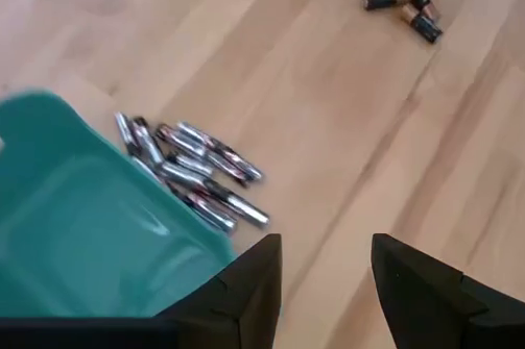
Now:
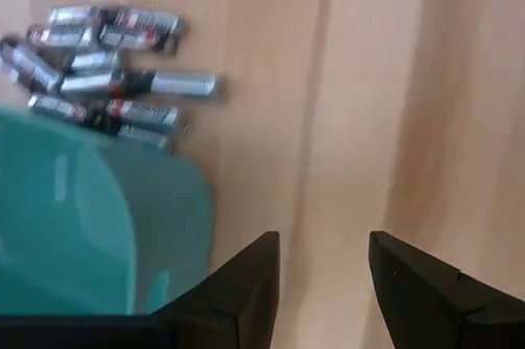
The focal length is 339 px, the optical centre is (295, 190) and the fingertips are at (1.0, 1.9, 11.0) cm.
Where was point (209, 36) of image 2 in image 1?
[272, 190]
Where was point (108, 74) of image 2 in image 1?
[200, 178]
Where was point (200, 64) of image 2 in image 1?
[260, 202]
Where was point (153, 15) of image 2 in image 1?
[248, 165]
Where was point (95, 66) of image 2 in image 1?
[194, 168]
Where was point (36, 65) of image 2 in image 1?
[150, 143]
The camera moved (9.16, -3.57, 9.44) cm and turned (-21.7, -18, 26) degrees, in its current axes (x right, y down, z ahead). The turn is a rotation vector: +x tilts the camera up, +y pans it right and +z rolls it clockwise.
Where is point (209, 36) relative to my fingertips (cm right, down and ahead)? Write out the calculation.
Same point in image 1: (272, 190)
Lens distortion: small
With the camera's turn undone = (272, 190) rotated by (21.7, 18, -26) degrees = (351, 43)
Shift in x = 351 − 209 = 142 px
Pixels from centre = 351 − 295 = 56 px
Depth = (focal length × move right − pixels from centre × move ahead) ÷ shift = (339 × 9.16 − 56 × 9.44) ÷ 142 = (3105.24 − 528.64) ÷ 142 = 2576.6 ÷ 142 = 18.1 cm
Right of the camera = (x − centre x) × depth ÷ focal length = (209 − 295) × 18.1 ÷ 339 = -4.6 cm
Down from the camera = (y − centre y) × depth ÷ focal length = (36 − 190) × 18.1 ÷ 339 = -8.2 cm
Offset = (right, down, depth) − fingertips = (-4.6, -8.2, 18.1) − (1.0, 1.9, 11.0) = (-5.6, -10.1, 7.1) cm
Between the fingers? no
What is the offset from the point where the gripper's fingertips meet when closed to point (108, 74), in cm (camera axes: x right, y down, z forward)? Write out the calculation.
Same point in image 1: (200, 178)
Lens distortion: small
With the camera's turn undone = (200, 178) rotated by (21.7, 18, -26) degrees = (279, 70)
Shift in x = 279 − 108 = 171 px
Pixels from centre = 279 − 295 = -16 px
Depth = (focal length × move right − pixels from centre × move ahead) ÷ shift = (339 × 9.16 − (-16) × 9.44) ÷ 171 = (3105.24 − (-151.04)) ÷ 171 = 3256.28 ÷ 171 = 19.0 cm
Right of the camera ≈ -10.6 cm
Down from the camera ≈ -6.6 cm
Offset = (right, down, depth) − fingertips = (-10.6, -6.6, 19.0) − (1.0, 1.9, 11.0) = (-11.6, -8.5, 8.0) cm
Between the fingers? no
